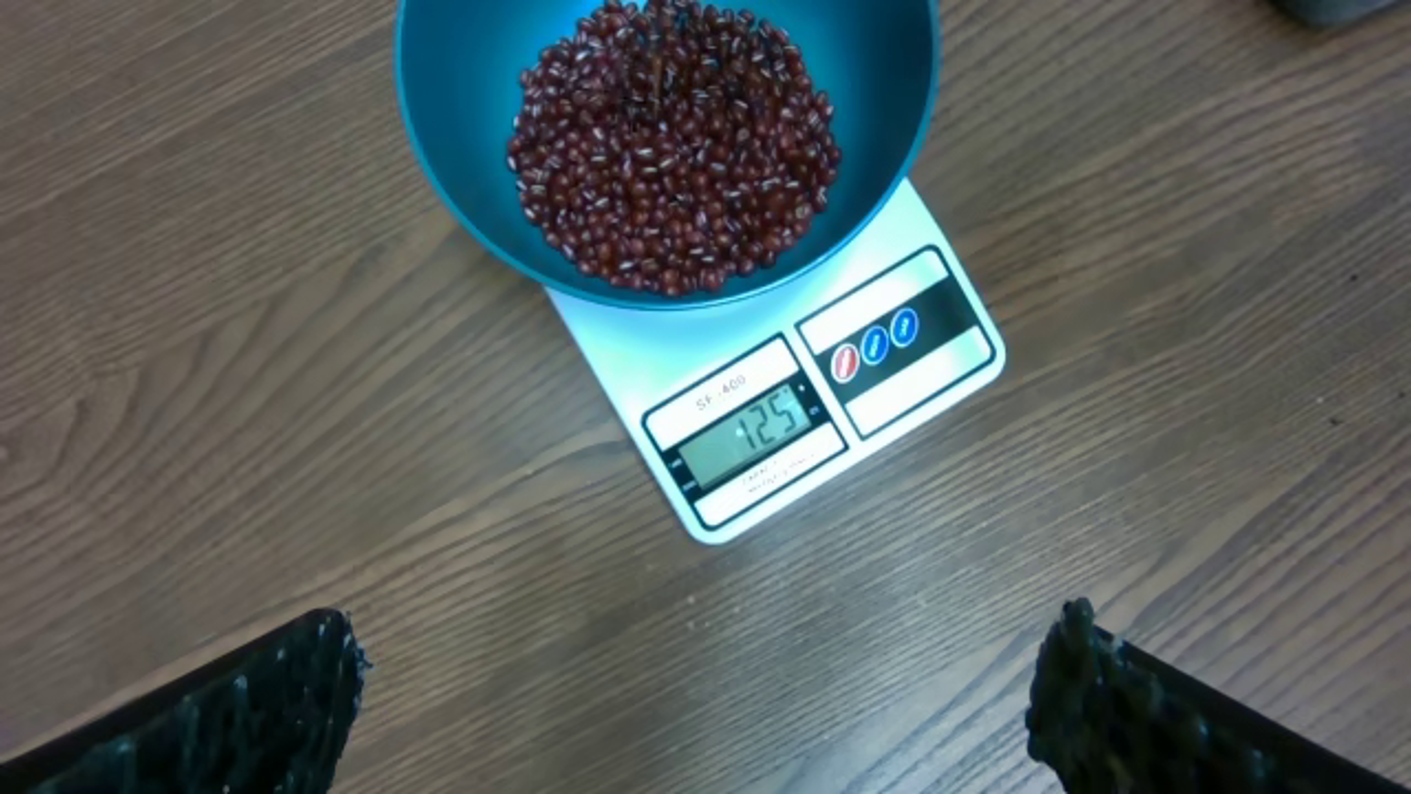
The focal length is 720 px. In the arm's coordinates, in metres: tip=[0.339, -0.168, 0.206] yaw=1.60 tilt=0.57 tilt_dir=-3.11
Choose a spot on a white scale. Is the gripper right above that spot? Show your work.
White scale: at (772, 384)
Where the gripper would land: (706, 539)
Error right in the picture: about 0.026 m
Error up in the picture: about 0.062 m
Picture right, in the arm's axes = (cos(yaw), sin(yaw)) = (cos(1.60), sin(1.60)) = (-0.029, 1.000)
Picture up, in the arm's axes = (-sin(yaw), cos(yaw)) = (-1.000, -0.029)
Move = error right * picture right + error up * picture up = 0.026 * (-0.029, 1.000) + 0.062 * (-1.000, -0.029) = (-0.063, 0.024) m
Target = tip + move = (0.339, -0.168) + (-0.063, 0.024) = (0.276, -0.144) m
Length of the move = sqrt((-0.063)^2 + 0.024^2) = 0.067 m
Lined up (within 0.02 m)? 0.067 >= 0.02, so no
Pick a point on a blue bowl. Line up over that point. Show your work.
Blue bowl: at (472, 43)
Where the gripper would land: (706, 539)
Error right in the picture: about -0.084 m
Error up in the picture: about 0.175 m
Picture right, in the arm's axes = (cos(yaw), sin(yaw)) = (cos(1.60), sin(1.60)) = (-0.029, 1.000)
Picture up, in the arm's axes = (-sin(yaw), cos(yaw)) = (-1.000, -0.029)
Move = error right * picture right + error up * picture up = -0.084 * (-0.029, 1.000) + 0.175 * (-1.000, -0.029) = (-0.173, -0.089) m
Target = tip + move = (0.339, -0.168) + (-0.173, -0.089) = (0.166, -0.257) m
Length of the move = sqrt((-0.173)^2 + (-0.089)^2) = 0.195 m
Lined up already (within 0.02 m)? 0.195 >= 0.02, so no
